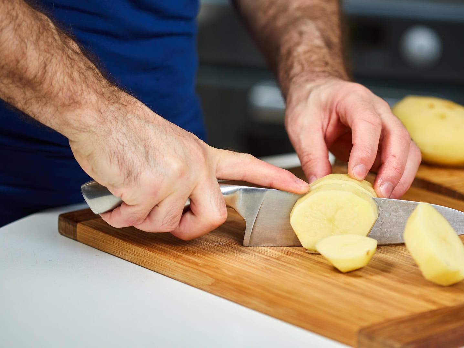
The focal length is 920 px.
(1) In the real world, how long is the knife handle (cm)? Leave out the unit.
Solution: 11.4
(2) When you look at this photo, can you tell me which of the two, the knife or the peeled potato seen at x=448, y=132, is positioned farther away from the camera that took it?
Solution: peeled potato
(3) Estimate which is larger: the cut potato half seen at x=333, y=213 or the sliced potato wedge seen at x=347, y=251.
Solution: cut potato half
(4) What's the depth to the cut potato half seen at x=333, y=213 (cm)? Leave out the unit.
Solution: 70.6
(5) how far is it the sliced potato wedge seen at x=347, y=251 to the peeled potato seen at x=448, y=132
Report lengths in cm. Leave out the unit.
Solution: 30.7
